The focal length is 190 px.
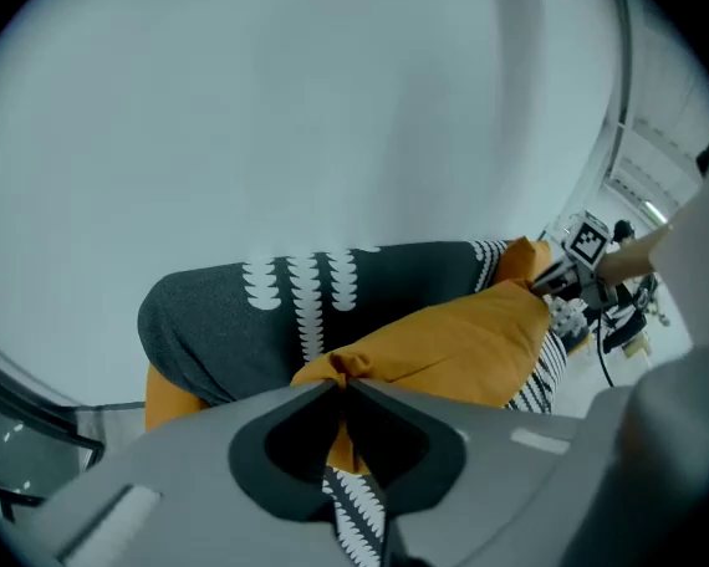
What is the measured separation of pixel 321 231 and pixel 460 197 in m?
0.291

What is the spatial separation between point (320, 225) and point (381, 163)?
123 millimetres

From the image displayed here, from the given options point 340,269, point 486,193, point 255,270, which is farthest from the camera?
point 486,193

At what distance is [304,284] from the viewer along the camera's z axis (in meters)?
0.263

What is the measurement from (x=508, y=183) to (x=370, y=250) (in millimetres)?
433

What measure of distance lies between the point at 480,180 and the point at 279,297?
0.456 m

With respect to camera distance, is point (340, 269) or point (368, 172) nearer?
point (368, 172)

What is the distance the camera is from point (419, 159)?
0.258 meters

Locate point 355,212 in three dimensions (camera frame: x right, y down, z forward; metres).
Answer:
(0.001, -0.103, 0.262)

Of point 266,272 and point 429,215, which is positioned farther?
point 429,215

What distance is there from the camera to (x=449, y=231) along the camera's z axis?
1.248 feet

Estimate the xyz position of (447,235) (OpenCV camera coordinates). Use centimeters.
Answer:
(20.3, -10.6, 38.4)

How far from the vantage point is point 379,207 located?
27.5 cm

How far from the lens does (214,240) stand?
0.197 meters

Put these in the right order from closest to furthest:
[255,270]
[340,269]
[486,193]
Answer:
1. [255,270]
2. [340,269]
3. [486,193]

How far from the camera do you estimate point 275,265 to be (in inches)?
9.51

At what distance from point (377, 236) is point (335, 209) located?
86 mm

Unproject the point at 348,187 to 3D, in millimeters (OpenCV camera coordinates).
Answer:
(-7, -131, 239)

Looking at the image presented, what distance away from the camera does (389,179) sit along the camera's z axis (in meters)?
0.258

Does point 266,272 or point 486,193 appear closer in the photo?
point 266,272

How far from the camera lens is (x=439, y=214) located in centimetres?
33.4

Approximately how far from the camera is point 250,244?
0.219 m

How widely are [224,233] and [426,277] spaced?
1.183 ft
